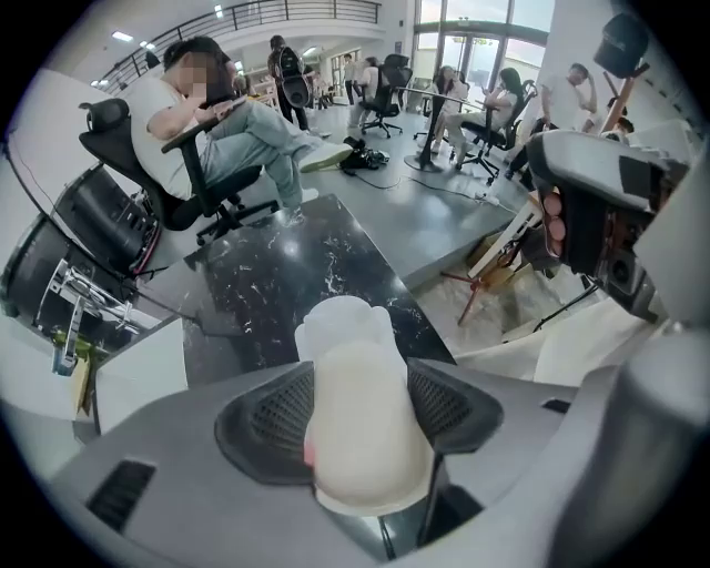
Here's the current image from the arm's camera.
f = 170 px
**Report the depth value at the pale soap dish at column 341, row 321. Use cm. Answer in a sentence.**
The pale soap dish at column 341, row 321 sits about 11.5 cm away.

**What distance separates the point at column 424, row 215 from the pale soap dish at column 341, row 321? Use cm. Tell me briefly.**
Straight line: 121.4 cm.

**Which has the larger depth value, the point at column 312, row 231 or the point at column 285, row 155? Answer in a sentence.**
I think the point at column 285, row 155.

**How far is the point at column 264, row 361 from where the picture was taken? Use cm. Tell me briefly.**
Approximately 14.9 cm.

**Of the point at column 489, row 164 and the point at column 399, row 188, which lies nearer to the camera? Tell me briefly.**
Going with the point at column 399, row 188.

**how far away is the point at column 424, row 215 from the camera in this shot
Use cm. Tell me briefly.**
111.4 cm, roughly.

